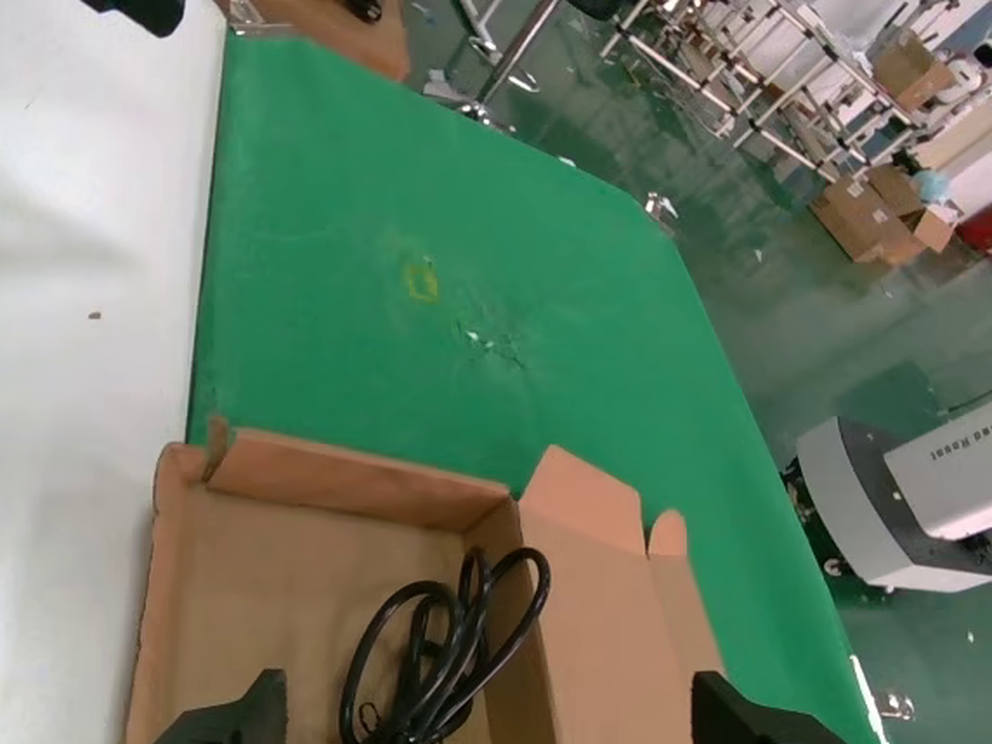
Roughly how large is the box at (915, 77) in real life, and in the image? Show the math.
Actual span ≈ 41.1 cm
Edges: (886, 48), (934, 96)
Span in the image = √((934 - 886)² + (96 - 48)²) = 68 px
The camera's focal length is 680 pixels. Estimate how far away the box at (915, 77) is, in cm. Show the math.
Distance from the camera = focal length × actual span / span in the image = 680 × 41.1 / 68 = 411.0 cm
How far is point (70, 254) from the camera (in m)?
0.412
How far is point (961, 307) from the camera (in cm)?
495.0
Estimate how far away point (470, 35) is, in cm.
299.5
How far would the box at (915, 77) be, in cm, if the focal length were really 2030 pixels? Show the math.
Distance from the camera = focal length × actual span / span in the image = 2030 × 41.1 / 68 = 1227.0 cm
